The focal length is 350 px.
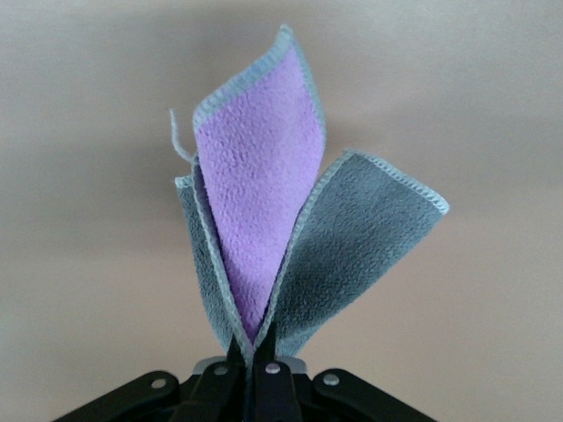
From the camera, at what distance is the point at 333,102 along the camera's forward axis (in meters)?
0.285

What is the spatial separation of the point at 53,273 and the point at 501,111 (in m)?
0.491

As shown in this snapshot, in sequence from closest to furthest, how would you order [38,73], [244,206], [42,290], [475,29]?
[244,206]
[475,29]
[38,73]
[42,290]

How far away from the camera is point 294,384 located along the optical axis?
0.110 meters

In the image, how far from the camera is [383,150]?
0.990 feet

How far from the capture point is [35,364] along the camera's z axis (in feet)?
1.677

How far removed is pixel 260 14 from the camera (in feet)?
0.846

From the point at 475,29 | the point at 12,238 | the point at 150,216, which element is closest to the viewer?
the point at 475,29

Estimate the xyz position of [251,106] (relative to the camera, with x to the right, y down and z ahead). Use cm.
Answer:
(-1.3, -4.5, 15.0)

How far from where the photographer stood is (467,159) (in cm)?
29.8

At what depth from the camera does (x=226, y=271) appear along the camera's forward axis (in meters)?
0.163

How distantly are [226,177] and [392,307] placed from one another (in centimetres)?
30.3

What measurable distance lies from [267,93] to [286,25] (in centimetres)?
13.1

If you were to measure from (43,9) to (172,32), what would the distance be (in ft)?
0.335

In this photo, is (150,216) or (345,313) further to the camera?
(345,313)

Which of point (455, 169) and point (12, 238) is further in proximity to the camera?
point (12, 238)

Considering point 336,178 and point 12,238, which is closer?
point 336,178

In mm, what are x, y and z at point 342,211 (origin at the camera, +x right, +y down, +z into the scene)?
(33, 0, 193)

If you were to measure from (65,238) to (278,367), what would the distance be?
1.180ft

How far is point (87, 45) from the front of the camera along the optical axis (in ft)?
0.920

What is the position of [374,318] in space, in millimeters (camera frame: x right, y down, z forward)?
(106, 123, 403)

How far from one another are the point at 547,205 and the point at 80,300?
1.694ft

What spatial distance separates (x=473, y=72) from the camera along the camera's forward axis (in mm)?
264
